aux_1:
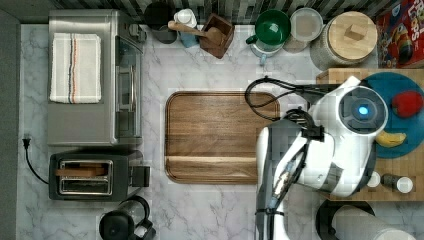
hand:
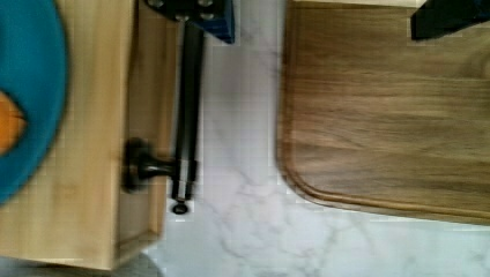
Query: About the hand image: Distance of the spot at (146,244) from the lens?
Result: That's 35.3 cm.
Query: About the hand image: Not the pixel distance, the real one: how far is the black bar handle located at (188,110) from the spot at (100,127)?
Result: Just about 7.5 cm.
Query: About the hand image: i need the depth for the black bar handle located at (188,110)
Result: It's about 32.2 cm away.
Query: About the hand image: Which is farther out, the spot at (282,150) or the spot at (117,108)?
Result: The spot at (282,150), by depth.
